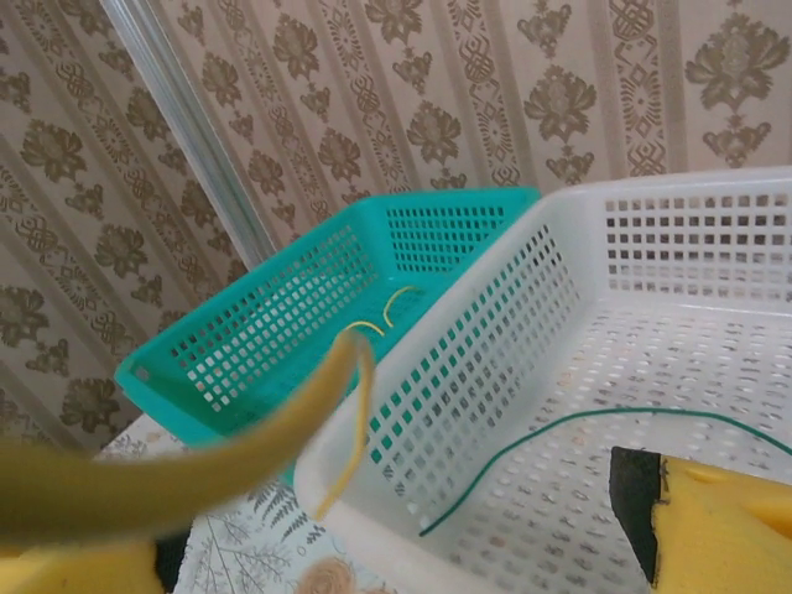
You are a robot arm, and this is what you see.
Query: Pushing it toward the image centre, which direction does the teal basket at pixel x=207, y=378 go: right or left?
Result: Right.
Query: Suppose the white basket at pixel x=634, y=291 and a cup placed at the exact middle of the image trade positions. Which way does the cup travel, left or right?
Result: Right.
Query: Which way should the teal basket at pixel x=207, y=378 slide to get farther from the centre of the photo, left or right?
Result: Left.
